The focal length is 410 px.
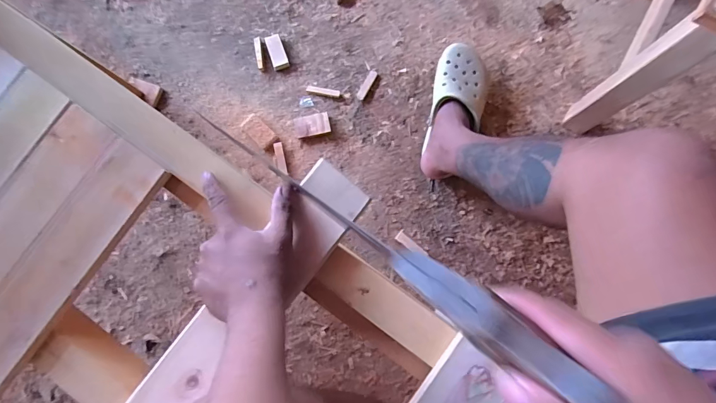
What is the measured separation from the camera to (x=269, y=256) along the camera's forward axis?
16.15 inches

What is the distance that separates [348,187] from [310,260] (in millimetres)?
91

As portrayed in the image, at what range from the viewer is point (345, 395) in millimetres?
458

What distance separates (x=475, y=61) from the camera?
842mm

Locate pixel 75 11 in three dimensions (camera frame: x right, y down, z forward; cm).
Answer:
(-68.0, -45.8, 97.6)

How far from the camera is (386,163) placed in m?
0.890

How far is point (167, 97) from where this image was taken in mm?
949

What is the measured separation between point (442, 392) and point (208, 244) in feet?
0.954

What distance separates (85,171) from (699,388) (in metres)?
0.588

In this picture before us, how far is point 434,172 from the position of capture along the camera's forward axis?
81.1cm

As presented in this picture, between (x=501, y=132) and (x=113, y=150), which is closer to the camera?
(x=113, y=150)

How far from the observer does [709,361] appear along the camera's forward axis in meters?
0.305

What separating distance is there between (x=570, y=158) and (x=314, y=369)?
25.05 inches

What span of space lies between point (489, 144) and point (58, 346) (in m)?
0.637

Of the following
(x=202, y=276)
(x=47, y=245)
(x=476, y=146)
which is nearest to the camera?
(x=202, y=276)

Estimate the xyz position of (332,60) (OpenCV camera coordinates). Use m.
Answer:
(-0.059, -0.325, 0.935)

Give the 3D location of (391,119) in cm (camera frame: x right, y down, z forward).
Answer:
(7.4, -18.3, 90.6)

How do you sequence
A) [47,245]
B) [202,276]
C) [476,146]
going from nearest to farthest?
[202,276], [47,245], [476,146]

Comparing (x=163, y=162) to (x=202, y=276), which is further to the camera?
(x=163, y=162)

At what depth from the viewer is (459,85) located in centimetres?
83.0

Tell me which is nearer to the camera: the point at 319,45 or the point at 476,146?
the point at 476,146

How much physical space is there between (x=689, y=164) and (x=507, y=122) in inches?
22.21

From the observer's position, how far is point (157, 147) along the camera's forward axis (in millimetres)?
494
